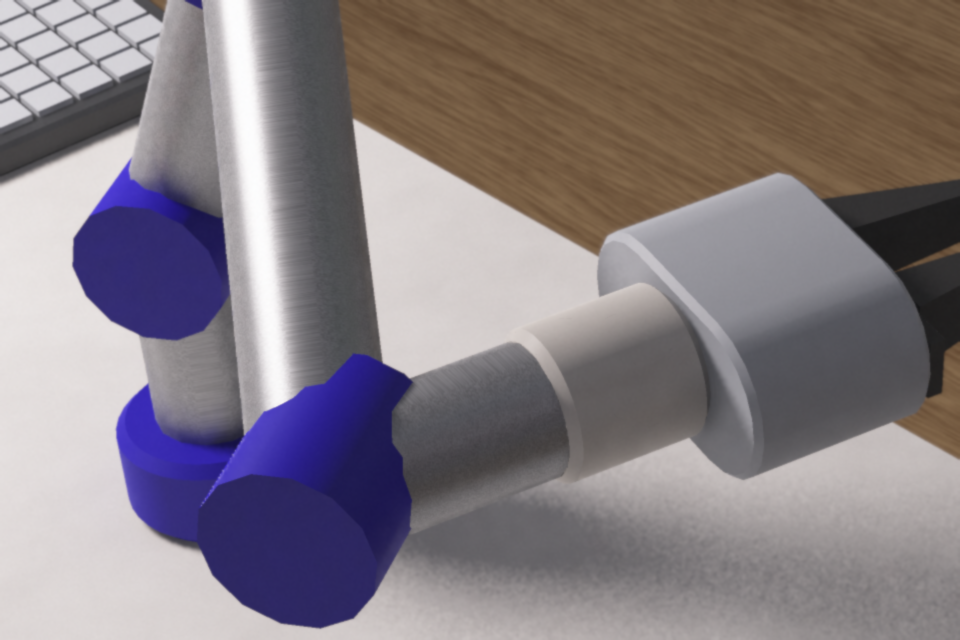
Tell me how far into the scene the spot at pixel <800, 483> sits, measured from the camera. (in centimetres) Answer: 146 cm
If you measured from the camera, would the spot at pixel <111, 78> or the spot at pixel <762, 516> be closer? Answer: the spot at pixel <762, 516>
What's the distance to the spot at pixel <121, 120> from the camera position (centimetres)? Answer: 171 cm
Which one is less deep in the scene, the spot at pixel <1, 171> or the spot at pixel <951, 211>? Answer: the spot at pixel <951, 211>
